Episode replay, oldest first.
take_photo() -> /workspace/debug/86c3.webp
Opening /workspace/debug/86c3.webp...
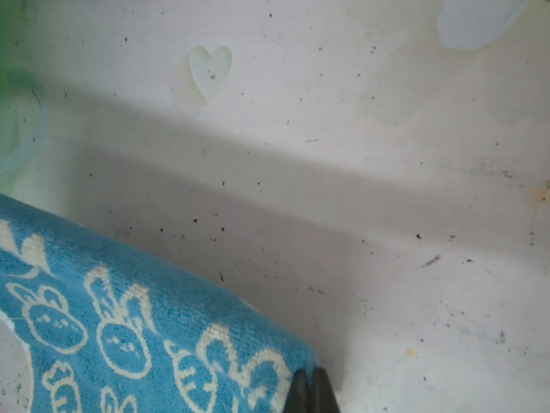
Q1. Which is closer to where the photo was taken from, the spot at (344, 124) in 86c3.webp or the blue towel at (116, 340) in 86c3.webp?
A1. the spot at (344, 124) in 86c3.webp

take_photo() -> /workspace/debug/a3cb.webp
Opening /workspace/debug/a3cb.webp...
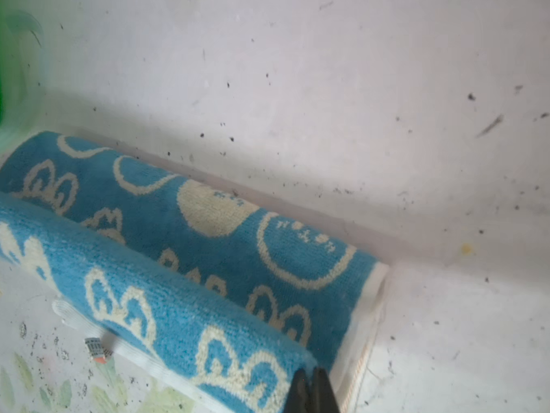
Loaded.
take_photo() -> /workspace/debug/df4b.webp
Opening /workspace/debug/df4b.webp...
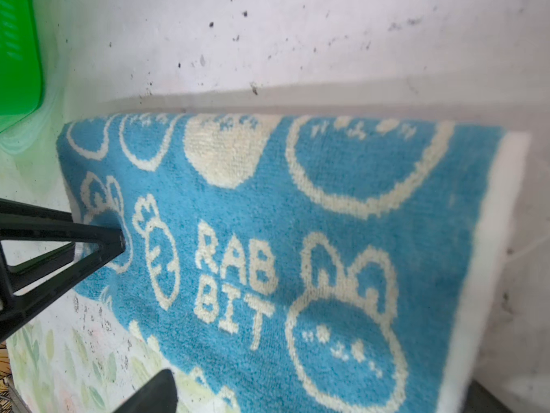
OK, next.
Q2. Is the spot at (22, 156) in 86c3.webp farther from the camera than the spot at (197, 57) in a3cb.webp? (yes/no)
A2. yes

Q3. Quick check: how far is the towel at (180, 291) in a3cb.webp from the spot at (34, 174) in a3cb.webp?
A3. 6.1 inches

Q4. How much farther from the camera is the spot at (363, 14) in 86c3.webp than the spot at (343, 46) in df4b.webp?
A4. 2.2 inches

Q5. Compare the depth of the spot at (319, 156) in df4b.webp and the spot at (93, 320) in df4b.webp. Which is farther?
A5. the spot at (93, 320) in df4b.webp

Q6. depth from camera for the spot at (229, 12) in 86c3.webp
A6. 7.6 inches

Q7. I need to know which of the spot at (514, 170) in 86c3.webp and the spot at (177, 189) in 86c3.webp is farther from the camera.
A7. the spot at (177, 189) in 86c3.webp

